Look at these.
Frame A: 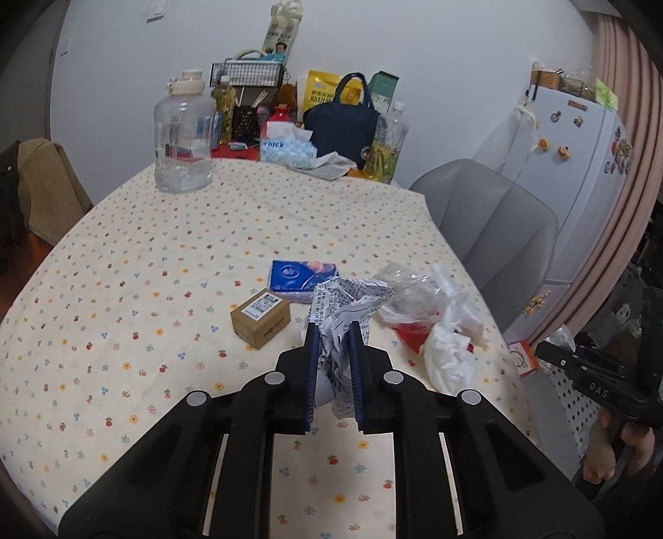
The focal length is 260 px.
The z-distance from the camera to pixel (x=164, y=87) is 0.709m.
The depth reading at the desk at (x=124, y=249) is 0.256m.
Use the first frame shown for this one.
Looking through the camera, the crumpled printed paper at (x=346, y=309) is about 0.128m away.
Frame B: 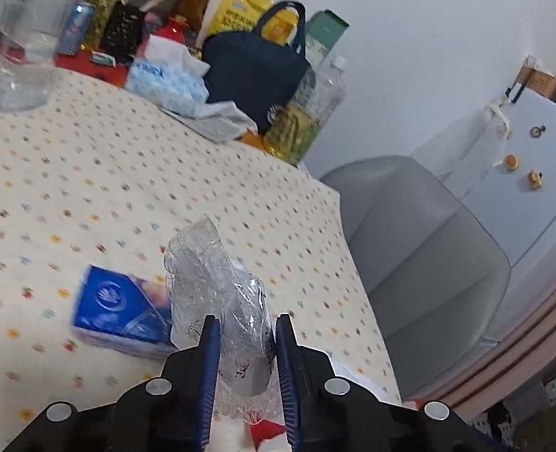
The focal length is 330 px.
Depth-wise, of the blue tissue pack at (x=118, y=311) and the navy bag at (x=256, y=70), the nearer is the blue tissue pack.
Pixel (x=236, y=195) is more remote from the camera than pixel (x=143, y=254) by 0.167m.
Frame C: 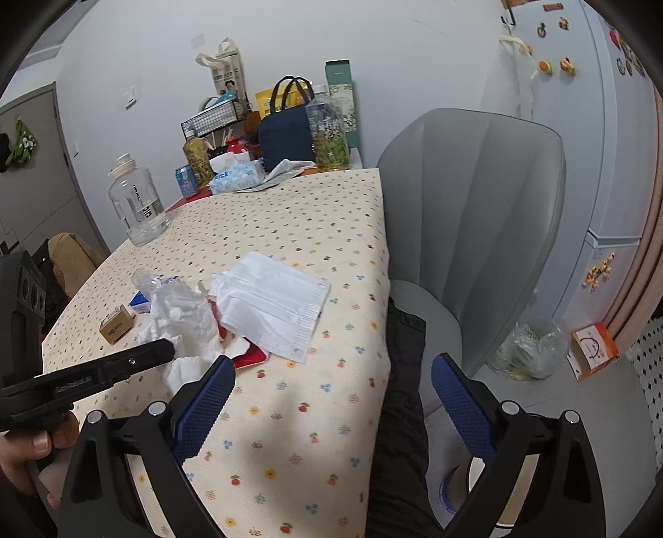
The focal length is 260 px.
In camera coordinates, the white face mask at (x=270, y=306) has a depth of 0.213m.
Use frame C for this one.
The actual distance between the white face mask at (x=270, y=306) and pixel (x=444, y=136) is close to 0.540m.
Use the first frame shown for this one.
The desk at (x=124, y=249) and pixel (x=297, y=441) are 0.309m apart.
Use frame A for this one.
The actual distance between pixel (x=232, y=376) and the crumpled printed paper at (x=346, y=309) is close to 0.126m.
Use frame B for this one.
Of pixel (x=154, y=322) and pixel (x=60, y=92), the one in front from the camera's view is pixel (x=154, y=322).
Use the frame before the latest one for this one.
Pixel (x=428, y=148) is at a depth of 1.160m.
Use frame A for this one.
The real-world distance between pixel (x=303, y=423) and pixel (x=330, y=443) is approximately 0.131m.
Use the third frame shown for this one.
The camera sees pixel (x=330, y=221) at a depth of 0.375m.
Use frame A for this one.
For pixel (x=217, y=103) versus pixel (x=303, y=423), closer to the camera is pixel (x=303, y=423).
